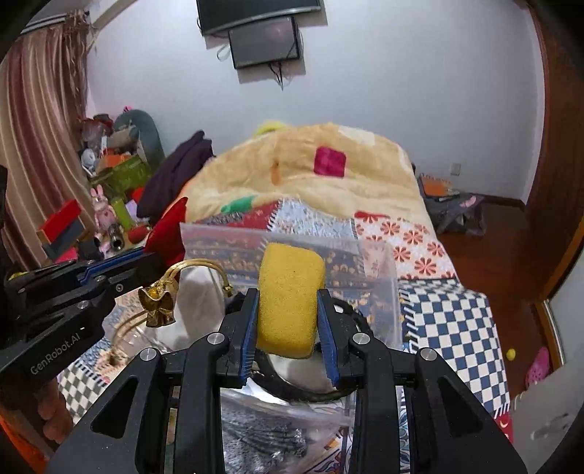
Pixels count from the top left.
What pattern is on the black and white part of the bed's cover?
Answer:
It has a checkered pattern of small black and white squares.
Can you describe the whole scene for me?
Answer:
A black gripper holds a yellow block above a clear plastic bin with various items in it. Behind the bin is a bed with a patchwork cover and a pale yellow blanket piled on it. The room has light walls, a curtain and a cluttered pile of things on the left, and a reddish-brown floor on the right.
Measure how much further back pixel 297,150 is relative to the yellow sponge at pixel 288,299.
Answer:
47.5 cm
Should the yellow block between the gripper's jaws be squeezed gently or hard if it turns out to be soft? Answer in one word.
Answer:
Gently
